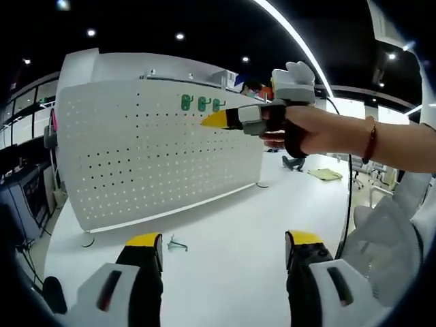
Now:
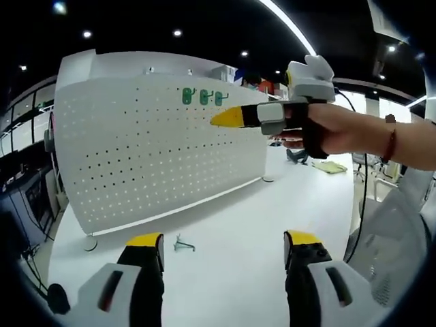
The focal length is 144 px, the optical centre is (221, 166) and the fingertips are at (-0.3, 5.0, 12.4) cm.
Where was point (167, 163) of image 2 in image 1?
[165, 166]
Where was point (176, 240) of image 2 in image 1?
[170, 240]
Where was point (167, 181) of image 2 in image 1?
[164, 183]
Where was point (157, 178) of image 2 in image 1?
[155, 180]
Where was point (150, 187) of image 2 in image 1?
[148, 189]
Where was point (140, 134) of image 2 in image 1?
[140, 137]
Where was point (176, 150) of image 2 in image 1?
[173, 154]
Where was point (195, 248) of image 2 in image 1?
[188, 249]
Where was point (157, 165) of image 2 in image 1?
[155, 168]
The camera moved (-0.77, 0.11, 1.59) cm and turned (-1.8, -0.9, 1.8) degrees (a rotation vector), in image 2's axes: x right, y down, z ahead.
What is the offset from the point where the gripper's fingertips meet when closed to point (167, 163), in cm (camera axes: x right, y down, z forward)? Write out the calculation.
In image 1: (165, 166)
Lens distortion: small
With the camera's turn undone = (165, 166) rotated by (1.8, 0.9, -1.8) degrees = (168, 163)
Parallax in x = 168 − 167 = 1 px, too small to triangulate
Depth by eye ≈ 34.5 cm
Right of the camera ≈ -13.5 cm
Down from the camera ≈ -0.7 cm
From the fingertips = (right, down, depth) − fingertips = (-13.5, -0.7, 34.5) − (-0.3, 5.0, 12.4) = (-13.2, -5.7, 22.1) cm
Would the fingertips close on that exact spot? no
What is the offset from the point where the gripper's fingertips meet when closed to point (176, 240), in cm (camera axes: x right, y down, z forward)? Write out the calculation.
In image 1: (170, 240)
Lens distortion: too large to triangulate
Depth by eye ≈ 28.2 cm
Right of the camera ≈ -10.1 cm
Down from the camera ≈ 16.6 cm
From the fingertips = (right, down, depth) − fingertips = (-10.1, 16.6, 28.2) − (-0.3, 5.0, 12.4) = (-9.8, 11.6, 15.8) cm
Would the fingertips close on that exact spot? no
